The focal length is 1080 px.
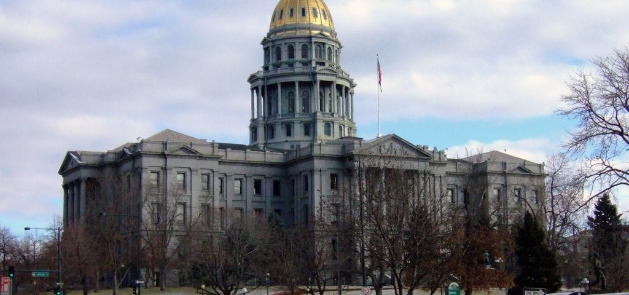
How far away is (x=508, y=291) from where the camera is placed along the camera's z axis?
7494cm

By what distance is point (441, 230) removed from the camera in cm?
7169

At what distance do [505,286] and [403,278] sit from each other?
26.9 feet

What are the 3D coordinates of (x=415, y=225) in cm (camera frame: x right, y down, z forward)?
(590, 457, 6322)

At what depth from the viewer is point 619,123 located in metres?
40.4

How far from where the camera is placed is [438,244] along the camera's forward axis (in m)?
67.9

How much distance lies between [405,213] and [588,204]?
27.4 m

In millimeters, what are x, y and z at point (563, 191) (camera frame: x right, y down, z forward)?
(12501, 2204, 54344)

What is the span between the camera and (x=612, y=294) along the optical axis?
44719 millimetres

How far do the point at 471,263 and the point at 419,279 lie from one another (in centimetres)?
518

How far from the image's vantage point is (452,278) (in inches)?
2576

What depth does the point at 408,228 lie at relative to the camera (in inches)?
2729

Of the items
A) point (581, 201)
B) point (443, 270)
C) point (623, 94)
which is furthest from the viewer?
point (443, 270)

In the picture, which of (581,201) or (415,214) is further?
(415,214)

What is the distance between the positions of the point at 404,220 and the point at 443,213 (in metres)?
2.76

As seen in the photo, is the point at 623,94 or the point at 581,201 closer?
the point at 623,94

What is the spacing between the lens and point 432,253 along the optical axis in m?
65.9

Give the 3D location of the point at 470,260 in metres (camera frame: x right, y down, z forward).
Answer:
(9.68, 7.02, 67.06)

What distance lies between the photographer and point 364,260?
78625mm

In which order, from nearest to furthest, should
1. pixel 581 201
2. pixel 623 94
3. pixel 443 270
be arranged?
pixel 623 94 → pixel 581 201 → pixel 443 270

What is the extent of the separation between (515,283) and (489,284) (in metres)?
3.28

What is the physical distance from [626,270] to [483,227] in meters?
9.66

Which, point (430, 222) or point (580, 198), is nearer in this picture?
point (580, 198)
